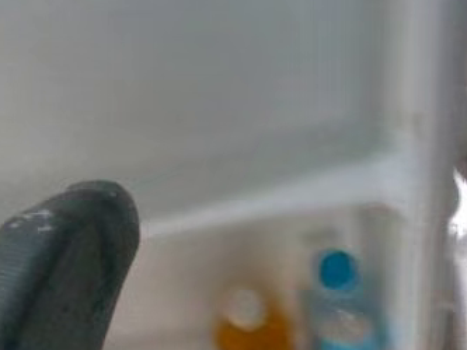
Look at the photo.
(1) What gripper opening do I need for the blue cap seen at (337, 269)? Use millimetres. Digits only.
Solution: 31
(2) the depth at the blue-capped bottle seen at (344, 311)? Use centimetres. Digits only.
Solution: 47.6
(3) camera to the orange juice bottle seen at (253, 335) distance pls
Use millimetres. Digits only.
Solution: 483
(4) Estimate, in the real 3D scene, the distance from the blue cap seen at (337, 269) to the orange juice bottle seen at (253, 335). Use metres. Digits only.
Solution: 0.093
